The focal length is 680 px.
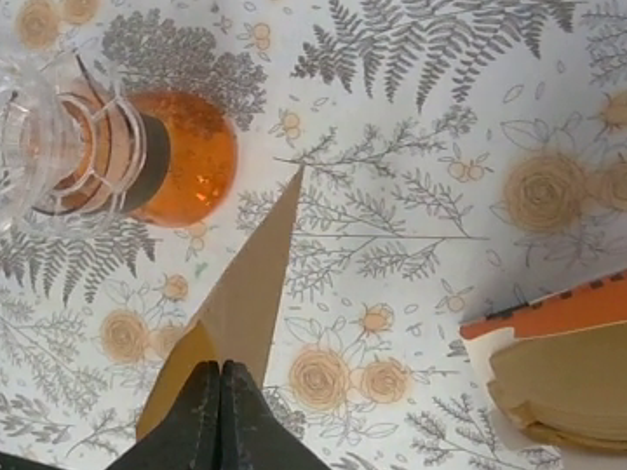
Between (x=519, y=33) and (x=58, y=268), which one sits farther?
(x=58, y=268)

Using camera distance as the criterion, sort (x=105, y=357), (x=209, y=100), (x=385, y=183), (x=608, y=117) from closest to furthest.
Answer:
1. (x=608, y=117)
2. (x=385, y=183)
3. (x=209, y=100)
4. (x=105, y=357)

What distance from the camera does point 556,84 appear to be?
391mm

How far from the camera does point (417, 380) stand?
0.417 m

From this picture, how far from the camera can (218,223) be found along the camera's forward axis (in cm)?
45.3

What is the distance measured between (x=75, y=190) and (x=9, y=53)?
7.3 cm

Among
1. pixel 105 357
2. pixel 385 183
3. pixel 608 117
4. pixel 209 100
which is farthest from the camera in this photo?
pixel 105 357

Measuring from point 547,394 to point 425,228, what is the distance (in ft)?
0.391

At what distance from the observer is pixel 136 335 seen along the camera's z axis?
0.474 m

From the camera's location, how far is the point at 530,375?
0.362m

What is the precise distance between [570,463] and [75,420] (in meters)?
0.346

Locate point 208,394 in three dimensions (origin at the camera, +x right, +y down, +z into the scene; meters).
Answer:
(-0.019, 0.028, 0.118)

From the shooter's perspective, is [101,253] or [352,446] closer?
[352,446]

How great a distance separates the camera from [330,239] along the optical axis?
0.431 metres

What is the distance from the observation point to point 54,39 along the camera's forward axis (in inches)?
19.19

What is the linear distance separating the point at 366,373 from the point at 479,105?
170 mm

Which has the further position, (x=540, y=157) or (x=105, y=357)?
(x=105, y=357)

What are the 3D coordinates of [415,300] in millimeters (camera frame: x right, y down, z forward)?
(60, 39, 416)

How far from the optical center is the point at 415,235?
0.415 meters

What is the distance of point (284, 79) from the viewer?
1.432ft

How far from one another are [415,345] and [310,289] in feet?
0.238

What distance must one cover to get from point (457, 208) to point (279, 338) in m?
0.137

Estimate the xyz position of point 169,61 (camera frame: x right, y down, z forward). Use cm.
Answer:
(-9.7, -11.6, 46.0)
